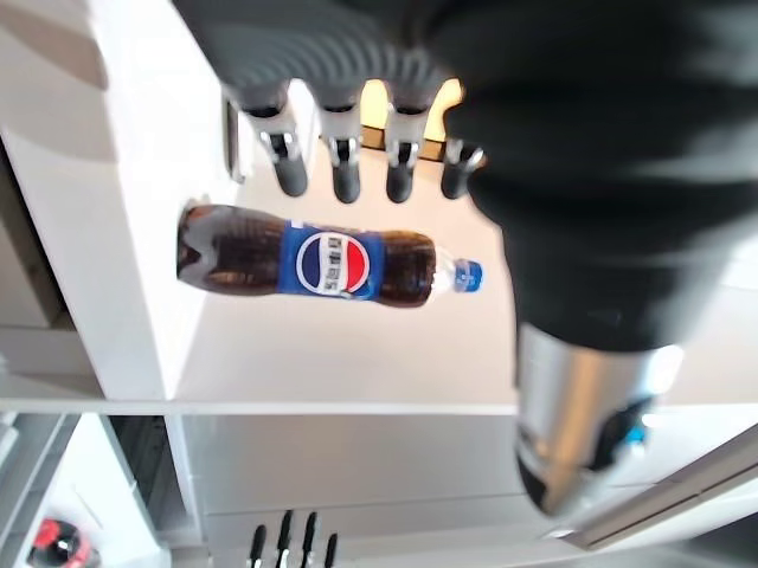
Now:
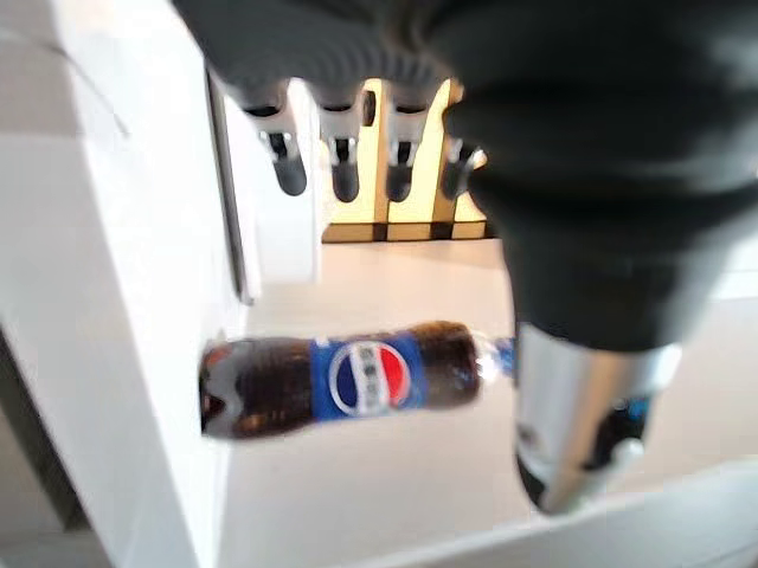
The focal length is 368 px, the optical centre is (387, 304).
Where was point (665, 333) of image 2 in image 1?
on the gripper
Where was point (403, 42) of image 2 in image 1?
on the gripper
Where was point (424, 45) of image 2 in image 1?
on the gripper
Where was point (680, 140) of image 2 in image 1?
on the gripper
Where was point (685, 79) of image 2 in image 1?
on the gripper
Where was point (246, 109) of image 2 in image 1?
on the gripper
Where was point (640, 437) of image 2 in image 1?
on the gripper
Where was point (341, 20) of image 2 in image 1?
on the gripper
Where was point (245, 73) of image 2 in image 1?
on the gripper
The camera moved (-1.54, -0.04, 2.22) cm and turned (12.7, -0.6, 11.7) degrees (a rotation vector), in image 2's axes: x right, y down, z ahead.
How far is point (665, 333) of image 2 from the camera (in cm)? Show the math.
Match in image 1: it moves with the camera, so can't triangulate
Depth by eye ≈ 6.5 cm
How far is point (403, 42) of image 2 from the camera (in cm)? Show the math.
Match in image 1: it moves with the camera, so can't triangulate
Depth by eye ≈ 6.4 cm
